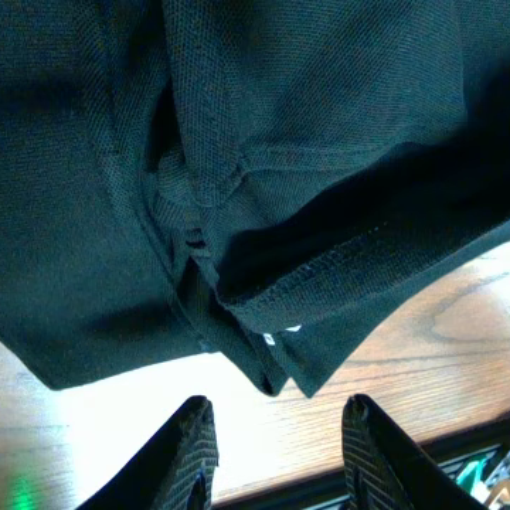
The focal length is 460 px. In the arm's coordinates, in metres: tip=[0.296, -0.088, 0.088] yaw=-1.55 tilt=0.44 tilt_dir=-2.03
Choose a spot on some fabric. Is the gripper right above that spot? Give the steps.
Fabric: pixel (196, 174)
Spot straight below the gripper: (189, 227)
Offset right in the image ≈ 0.003 m
Offset up in the image ≈ 0.021 m
Image right, in the arm's axes = (cos(yaw), sin(yaw)) = (cos(-1.55), sin(-1.55)) = (0.021, -1.000)
Image up, in the arm's axes = (-sin(yaw), cos(yaw)) = (1.000, 0.021)
Move = offset right · image right + offset up · image up = 0.003 · (0.021, -1.000) + 0.021 · (1.000, 0.021) = (0.021, -0.003) m
Target = tip + move = (0.296, -0.088) + (0.021, -0.003) = (0.317, -0.091) m
Distance to move = √(0.021² + (-0.003)²) = 0.021 m
Lined up (within 0.02 m)? 0.021 ≥ 0.02, so no
